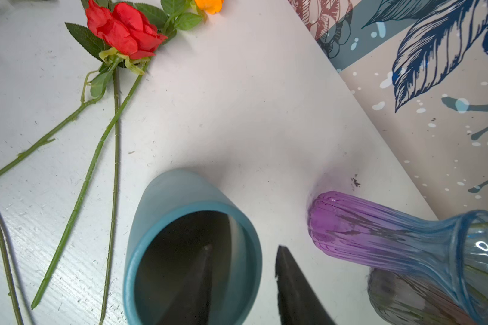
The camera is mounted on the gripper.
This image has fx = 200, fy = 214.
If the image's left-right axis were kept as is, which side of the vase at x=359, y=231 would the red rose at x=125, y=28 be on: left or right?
left
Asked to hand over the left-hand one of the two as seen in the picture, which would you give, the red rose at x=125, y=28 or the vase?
the red rose
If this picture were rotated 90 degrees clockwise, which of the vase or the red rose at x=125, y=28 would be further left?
the vase
